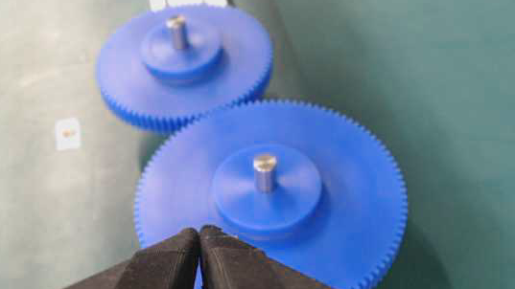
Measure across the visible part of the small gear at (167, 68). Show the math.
Actual size ~ 12.2 cm
Edges: (102, 95), (265, 29)
Apparent size = sqrt((265 - 102)**2 + (95 - 29)**2) = 176 px
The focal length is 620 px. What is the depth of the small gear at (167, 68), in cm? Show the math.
Distance = focal length * actual size / apparent size = 620 * 12.2 / 176 = 43.0 cm
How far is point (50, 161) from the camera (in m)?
0.448
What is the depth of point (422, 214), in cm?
38.3
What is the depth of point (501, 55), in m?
0.453
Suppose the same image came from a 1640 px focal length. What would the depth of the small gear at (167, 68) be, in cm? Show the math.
Distance = focal length * actual size / apparent size = 1640 * 12.2 / 176 = 113.7 cm
